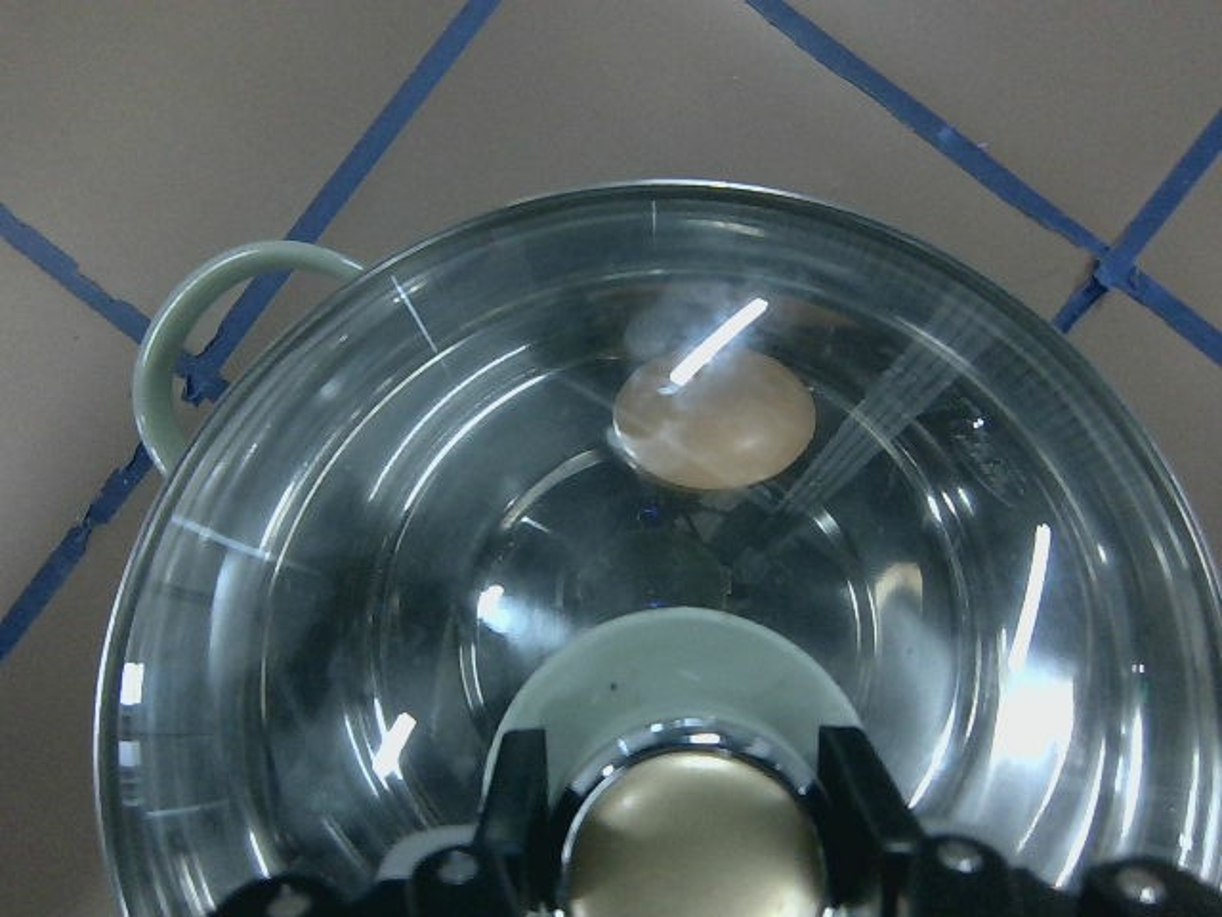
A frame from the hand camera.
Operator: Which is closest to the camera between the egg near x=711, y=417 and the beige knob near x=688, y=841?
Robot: The beige knob
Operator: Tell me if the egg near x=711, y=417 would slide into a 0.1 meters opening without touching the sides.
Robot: Yes
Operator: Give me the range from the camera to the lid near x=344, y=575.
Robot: Roughly 0.237 meters
